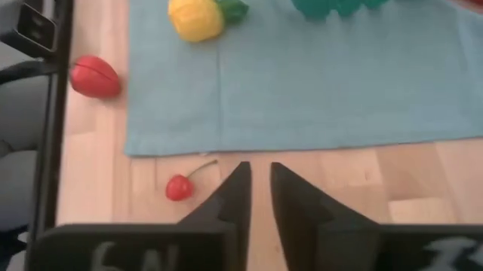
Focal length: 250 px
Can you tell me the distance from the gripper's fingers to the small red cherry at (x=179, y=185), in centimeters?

13.6 cm

